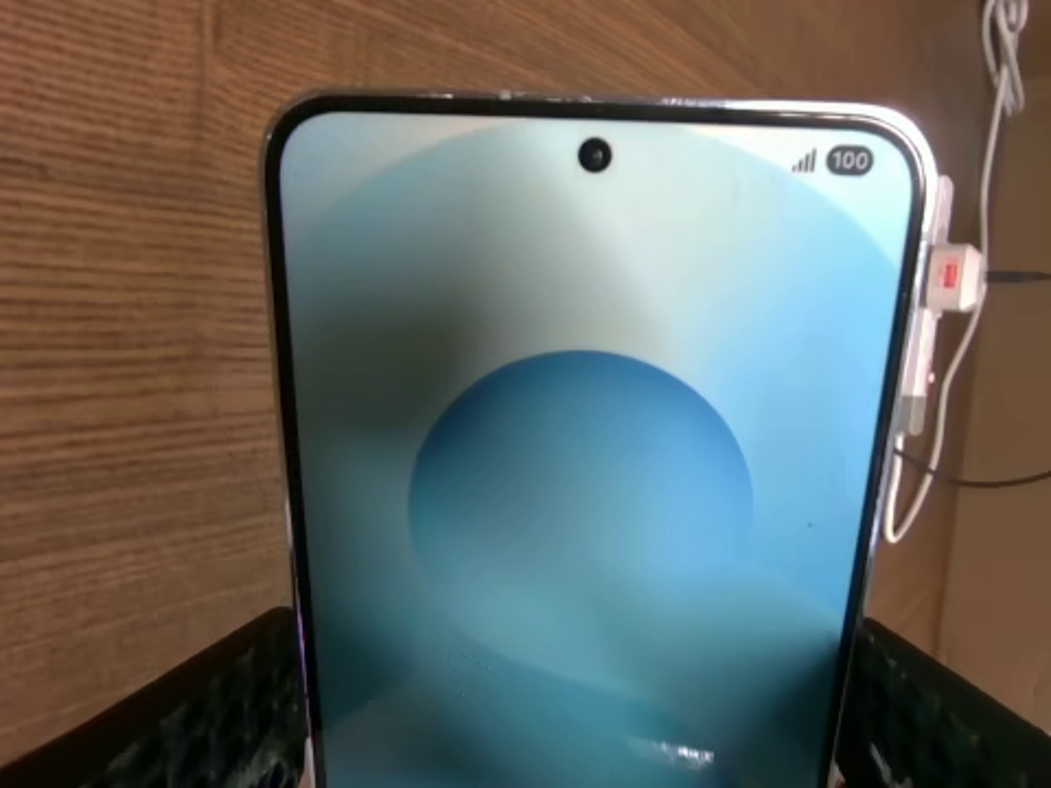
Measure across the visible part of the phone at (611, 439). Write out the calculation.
Actual span ≈ 6.9 cm
Endpoints: (283, 439), (887, 439)
Apparent span = 887 − 283 = 604 px
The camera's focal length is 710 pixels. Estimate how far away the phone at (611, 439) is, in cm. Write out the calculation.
Distance = focal length × actual span ÷ apparent span = 710 × 6.9 ÷ 604 = 8.1 cm
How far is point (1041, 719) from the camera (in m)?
0.84
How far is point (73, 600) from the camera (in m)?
0.14
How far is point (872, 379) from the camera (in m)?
0.08
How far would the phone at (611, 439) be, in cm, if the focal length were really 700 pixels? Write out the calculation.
Distance = focal length × actual span ÷ apparent span = 700 × 6.9 ÷ 604 = 8.0 cm
